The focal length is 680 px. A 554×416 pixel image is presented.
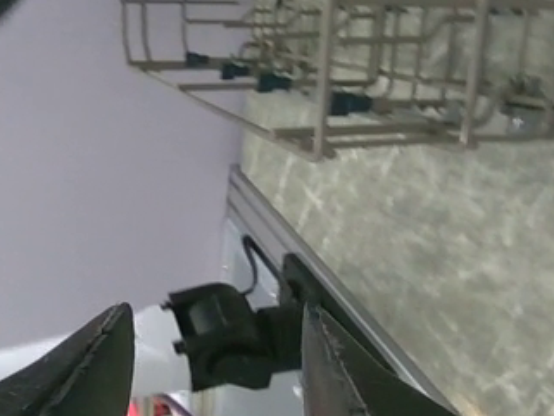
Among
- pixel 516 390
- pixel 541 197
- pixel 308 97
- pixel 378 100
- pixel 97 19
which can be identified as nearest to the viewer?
pixel 378 100

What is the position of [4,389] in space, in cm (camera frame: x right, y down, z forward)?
(-3.9, 2.6, 9.4)

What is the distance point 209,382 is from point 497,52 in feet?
1.098

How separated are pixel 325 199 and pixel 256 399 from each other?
0.336 meters

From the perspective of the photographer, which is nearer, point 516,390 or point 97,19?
point 516,390

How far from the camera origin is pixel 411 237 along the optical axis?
508mm

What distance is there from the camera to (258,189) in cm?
79.0

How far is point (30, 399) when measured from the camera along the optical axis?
8.9 centimetres

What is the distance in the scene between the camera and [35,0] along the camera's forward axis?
2.230ft

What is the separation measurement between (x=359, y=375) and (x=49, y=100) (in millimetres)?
695

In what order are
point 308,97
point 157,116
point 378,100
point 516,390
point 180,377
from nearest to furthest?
point 378,100 < point 516,390 < point 180,377 < point 308,97 < point 157,116

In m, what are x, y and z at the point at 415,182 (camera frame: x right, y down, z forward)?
(0.099, -0.018, 0.498)

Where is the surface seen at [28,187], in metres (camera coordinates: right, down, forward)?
(-0.284, -0.024, 0.762)

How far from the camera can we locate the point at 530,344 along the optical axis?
0.401m

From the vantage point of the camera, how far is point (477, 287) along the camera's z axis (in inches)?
17.44

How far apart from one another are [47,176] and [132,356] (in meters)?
0.666

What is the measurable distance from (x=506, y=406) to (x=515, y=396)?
0.038ft

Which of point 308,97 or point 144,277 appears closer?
point 308,97

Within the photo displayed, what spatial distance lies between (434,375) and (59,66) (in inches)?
19.46

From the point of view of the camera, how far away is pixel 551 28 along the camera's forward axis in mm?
372

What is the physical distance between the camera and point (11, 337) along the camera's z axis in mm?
838

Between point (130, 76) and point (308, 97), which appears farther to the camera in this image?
point (130, 76)

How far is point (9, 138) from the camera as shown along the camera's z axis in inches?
28.77
